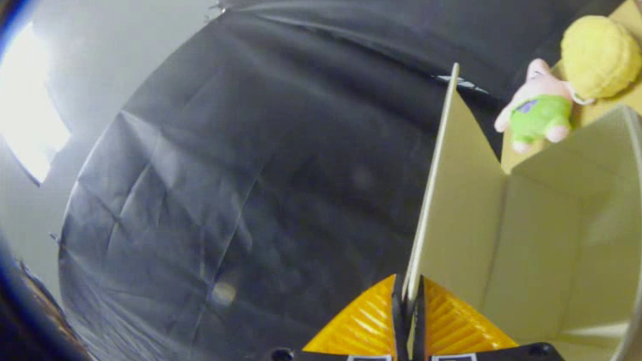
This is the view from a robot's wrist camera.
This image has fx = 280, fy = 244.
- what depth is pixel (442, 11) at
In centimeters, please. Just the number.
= 66.2
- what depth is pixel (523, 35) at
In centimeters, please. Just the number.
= 56.9
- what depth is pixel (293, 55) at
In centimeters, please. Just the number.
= 95.3
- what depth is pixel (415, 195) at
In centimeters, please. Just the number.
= 73.2
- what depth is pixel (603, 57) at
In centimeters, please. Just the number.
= 21.6
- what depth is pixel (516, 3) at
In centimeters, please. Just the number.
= 48.5
